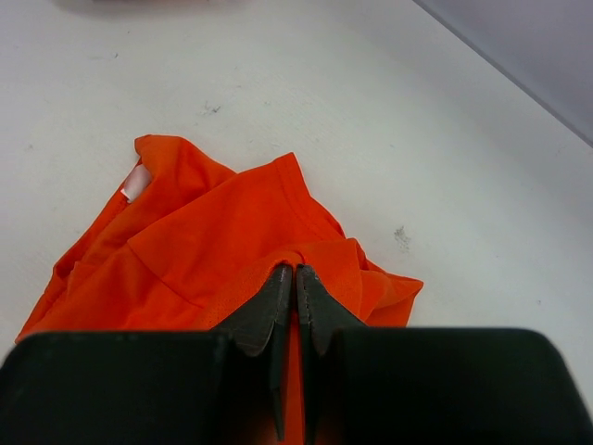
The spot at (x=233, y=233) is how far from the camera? It's about 25.2 centimetres away.
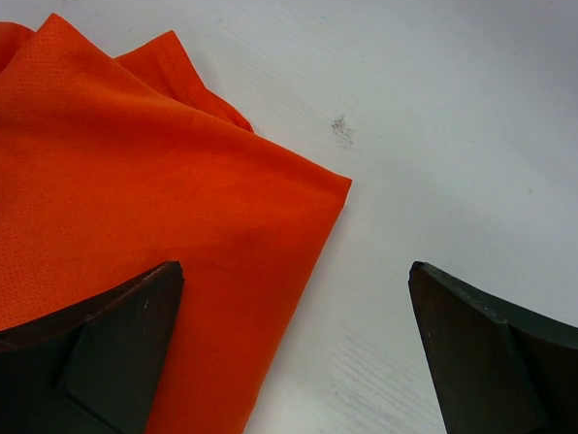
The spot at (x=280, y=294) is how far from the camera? It's about 18.1 centimetres away.
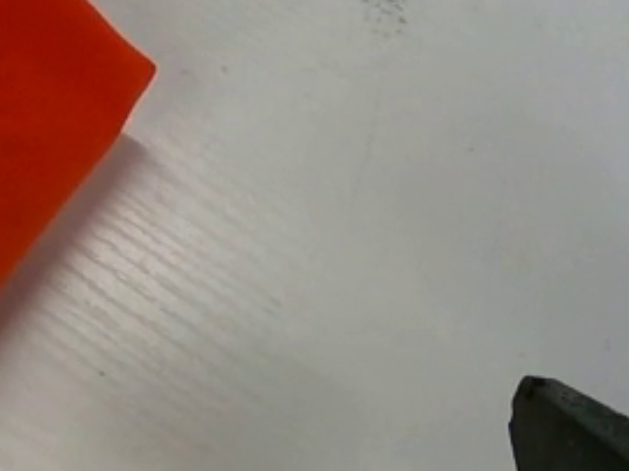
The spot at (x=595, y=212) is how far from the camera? It's about 23.6 centimetres away.
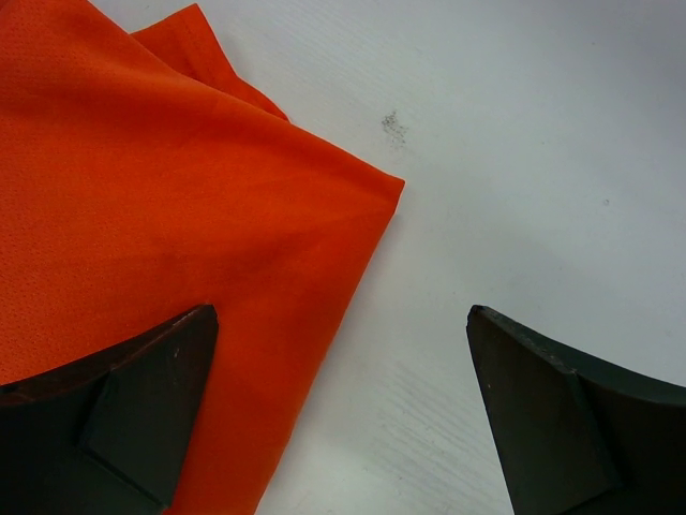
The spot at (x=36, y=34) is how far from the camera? It's about 13.3 centimetres away.
